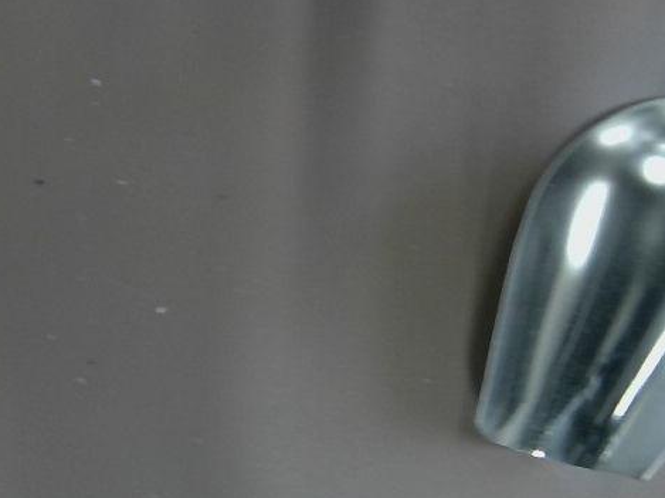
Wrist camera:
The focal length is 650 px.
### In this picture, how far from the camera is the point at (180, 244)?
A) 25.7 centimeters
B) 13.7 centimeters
A) 25.7 centimeters

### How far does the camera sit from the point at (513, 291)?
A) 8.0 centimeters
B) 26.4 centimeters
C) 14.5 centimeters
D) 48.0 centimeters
B) 26.4 centimeters

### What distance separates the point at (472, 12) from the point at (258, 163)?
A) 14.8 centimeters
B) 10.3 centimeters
B) 10.3 centimeters

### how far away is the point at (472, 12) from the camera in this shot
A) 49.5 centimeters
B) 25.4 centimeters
B) 25.4 centimeters

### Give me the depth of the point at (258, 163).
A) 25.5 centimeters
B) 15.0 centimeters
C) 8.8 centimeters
A) 25.5 centimeters

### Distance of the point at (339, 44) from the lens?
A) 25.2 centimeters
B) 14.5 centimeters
A) 25.2 centimeters

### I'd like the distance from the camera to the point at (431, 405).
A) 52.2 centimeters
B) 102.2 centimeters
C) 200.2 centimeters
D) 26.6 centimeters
D) 26.6 centimeters

